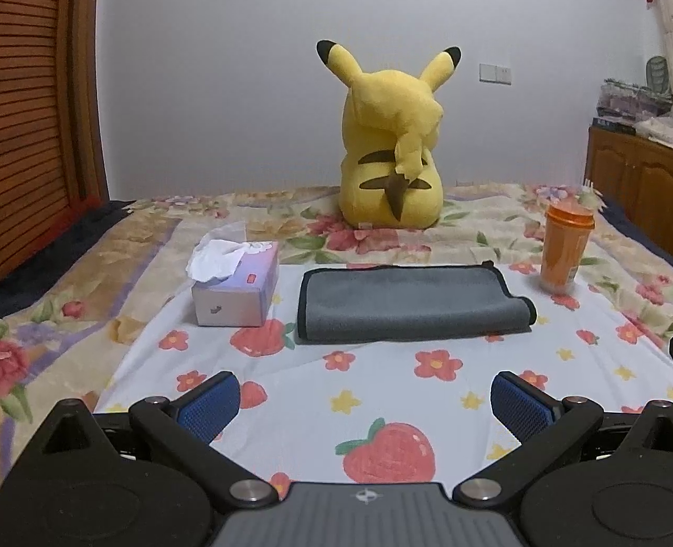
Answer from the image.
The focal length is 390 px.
Could you figure out which of the black hem at (301,307) and pixel (150,136) is farther away?
pixel (150,136)
Find out if the orange lidded cup at (564,250) is farther than 22cm from the camera
Write 1 for yes and 0 for no.
1
From where this photo was taken, how far away is pixel (66,415)? I need it in cm. Round it.
8cm
Is the tissue box at (236,289) more in the foreground than the yellow plush toy at (391,148)? Write 1 for yes and 0 for no.
1
Please determine how far apart the yellow plush toy at (391,148) and the black hem at (301,307) are. I need it in cm. Round it.
45cm
Tell me the distance from the viewpoint to pixel (324,226). I need it in cm. Round it.
88cm
Which is farther out, pixel (351,182) or pixel (244,50)?
pixel (244,50)
Which is closer to where the photo was taken from, pixel (234,203) or pixel (640,180)?
pixel (234,203)
